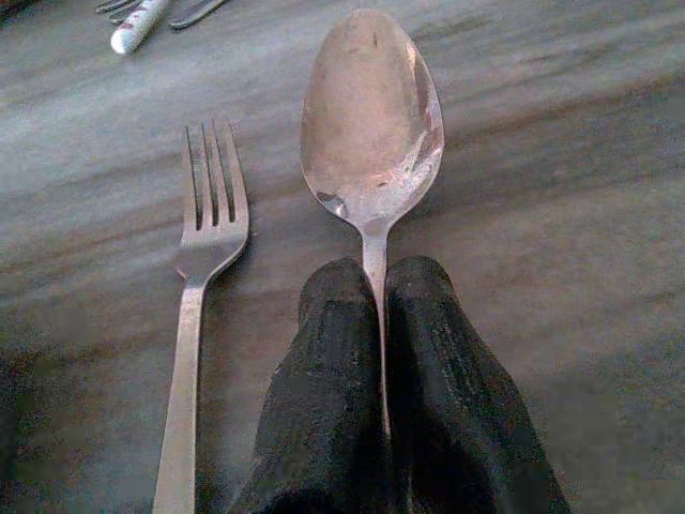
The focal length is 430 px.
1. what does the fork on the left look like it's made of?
shiny metal
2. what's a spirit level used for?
it's used to check whether a surface is perfectly horizontal or vertical.
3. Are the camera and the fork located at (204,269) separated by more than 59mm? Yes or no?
yes
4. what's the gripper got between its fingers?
it's holding a spoon by the handle.
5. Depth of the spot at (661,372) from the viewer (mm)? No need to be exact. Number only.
82
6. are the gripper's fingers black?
yes, they're black
